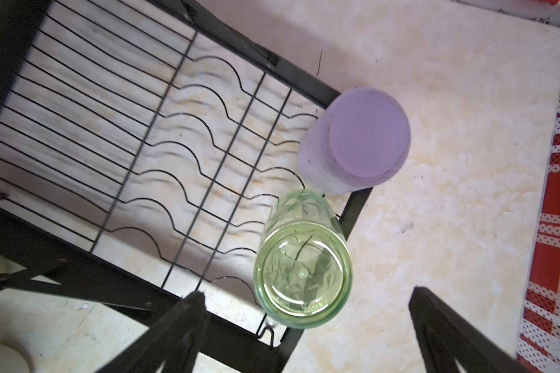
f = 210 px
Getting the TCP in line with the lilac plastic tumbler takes three centimetres to the right and four centimetres up.
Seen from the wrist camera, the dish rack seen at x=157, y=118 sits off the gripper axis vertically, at four centimetres up.
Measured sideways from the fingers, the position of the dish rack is eighteen centimetres to the left.
